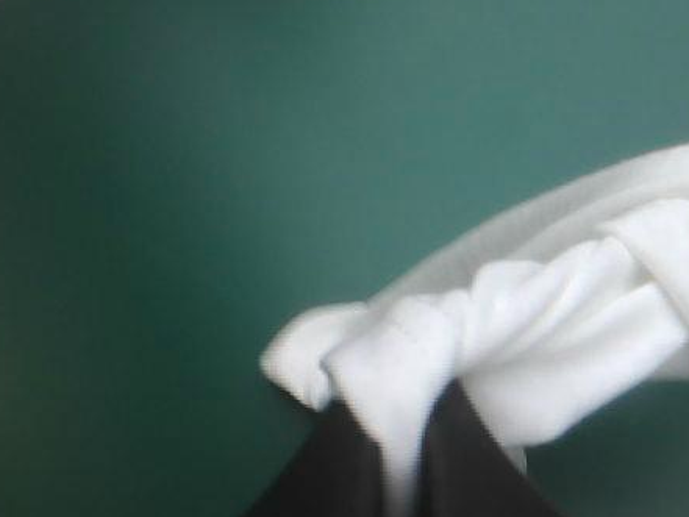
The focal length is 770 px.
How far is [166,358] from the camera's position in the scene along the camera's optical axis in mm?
468

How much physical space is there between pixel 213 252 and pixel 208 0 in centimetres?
18.6

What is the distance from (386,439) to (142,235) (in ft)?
1.381

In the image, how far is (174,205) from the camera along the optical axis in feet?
1.630

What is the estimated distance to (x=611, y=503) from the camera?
399mm

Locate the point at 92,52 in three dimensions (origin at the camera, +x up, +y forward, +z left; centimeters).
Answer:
(14.2, 53.9, 17.2)

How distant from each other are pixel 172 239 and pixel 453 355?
40.0cm

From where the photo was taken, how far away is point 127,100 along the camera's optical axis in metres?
0.523

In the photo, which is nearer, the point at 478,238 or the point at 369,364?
the point at 369,364

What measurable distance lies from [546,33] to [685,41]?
0.089 meters

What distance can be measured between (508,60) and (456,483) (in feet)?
1.488

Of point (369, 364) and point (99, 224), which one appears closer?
point (369, 364)

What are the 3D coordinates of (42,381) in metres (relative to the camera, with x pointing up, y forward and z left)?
(-0.071, 0.474, 0.175)

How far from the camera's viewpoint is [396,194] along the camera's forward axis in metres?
0.480

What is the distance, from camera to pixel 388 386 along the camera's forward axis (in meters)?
0.103

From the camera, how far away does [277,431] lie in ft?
1.465

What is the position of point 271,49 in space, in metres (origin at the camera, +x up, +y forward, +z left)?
(0.143, 0.523, 0.050)

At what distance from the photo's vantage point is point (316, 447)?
0.299 feet

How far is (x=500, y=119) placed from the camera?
19.13 inches

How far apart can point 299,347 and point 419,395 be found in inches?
13.77
